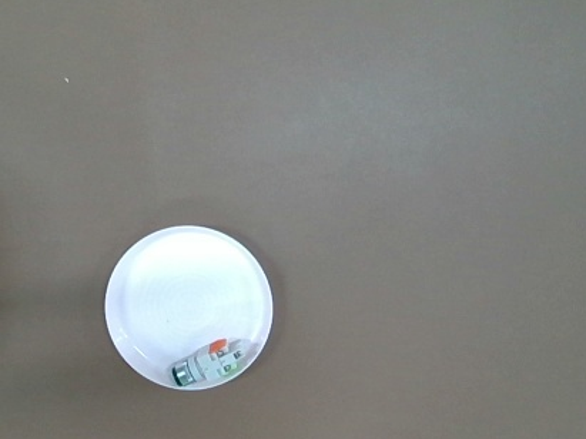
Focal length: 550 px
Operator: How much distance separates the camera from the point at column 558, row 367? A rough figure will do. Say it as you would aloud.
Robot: six hundred forty-four millimetres
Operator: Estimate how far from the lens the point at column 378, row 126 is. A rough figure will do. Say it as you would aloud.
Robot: six hundred seventeen millimetres
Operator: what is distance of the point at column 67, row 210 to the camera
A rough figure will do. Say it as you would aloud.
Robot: five hundred ninety-nine millimetres
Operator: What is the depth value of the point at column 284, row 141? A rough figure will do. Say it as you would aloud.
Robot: six hundred eleven millimetres
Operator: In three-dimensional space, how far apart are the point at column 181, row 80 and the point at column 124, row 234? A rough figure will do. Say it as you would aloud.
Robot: one hundred seventy-nine millimetres
